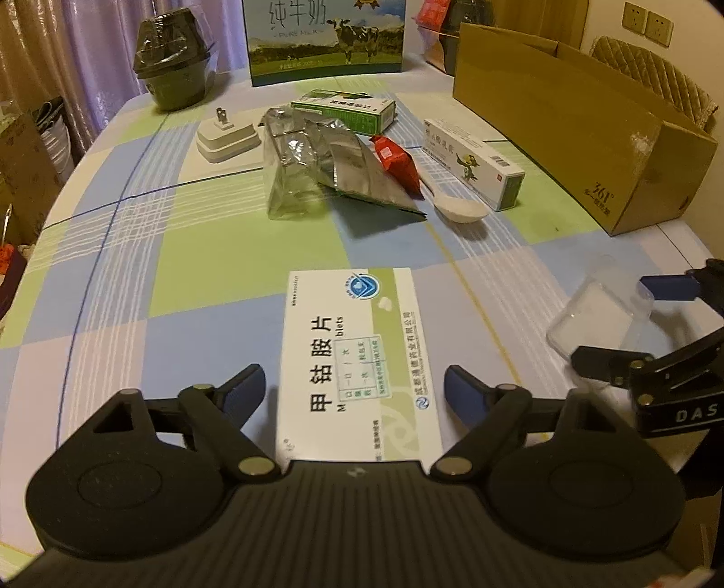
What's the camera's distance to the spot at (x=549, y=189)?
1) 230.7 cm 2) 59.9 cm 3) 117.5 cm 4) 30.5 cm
4) 30.5 cm
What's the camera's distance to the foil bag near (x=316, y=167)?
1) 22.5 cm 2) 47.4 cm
1) 22.5 cm
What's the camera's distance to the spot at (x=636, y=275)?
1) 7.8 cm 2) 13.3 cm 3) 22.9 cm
3) 22.9 cm
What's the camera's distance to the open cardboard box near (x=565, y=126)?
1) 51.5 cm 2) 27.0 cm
2) 27.0 cm
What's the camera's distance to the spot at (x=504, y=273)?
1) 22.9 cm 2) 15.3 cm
1) 22.9 cm
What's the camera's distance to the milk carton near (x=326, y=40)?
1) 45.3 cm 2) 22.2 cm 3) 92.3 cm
1) 45.3 cm
